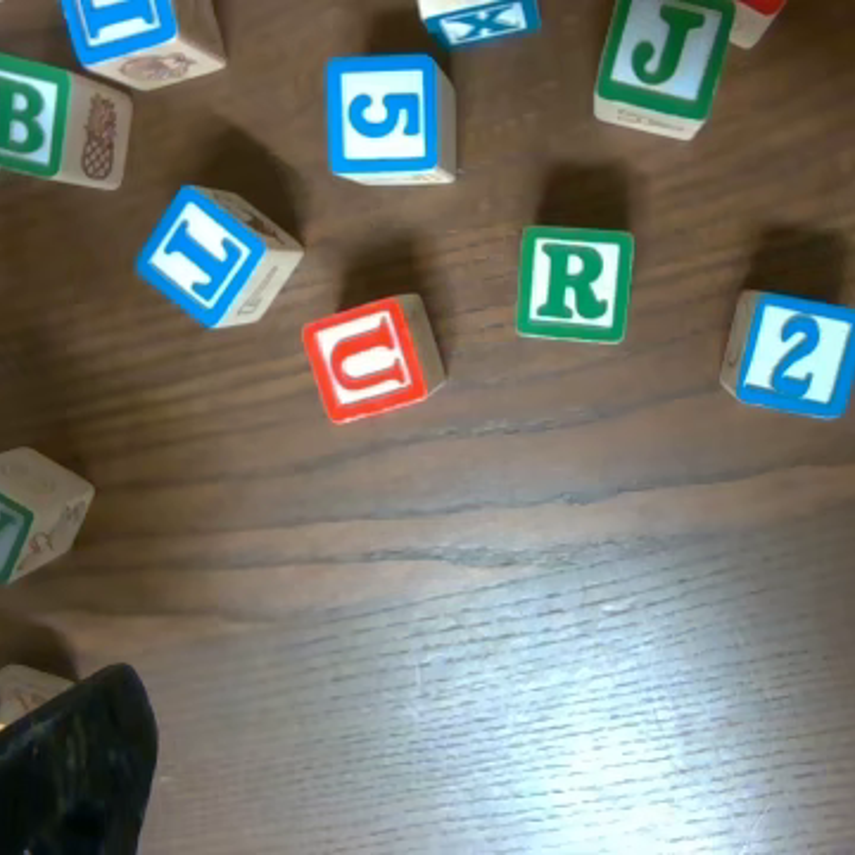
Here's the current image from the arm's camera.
Q1. Dragging the mouse pointer from the green picture cube at pixel (578,260) to the cropped cube at pixel (219,260) in this image, which way would it move, right or left?
A1. Left

Q2. If the picture were rotated 90 degrees to the right, would the cropped cube at pixel (219,260) sit below or above the green picture cube at pixel (578,260)?
A2. Above

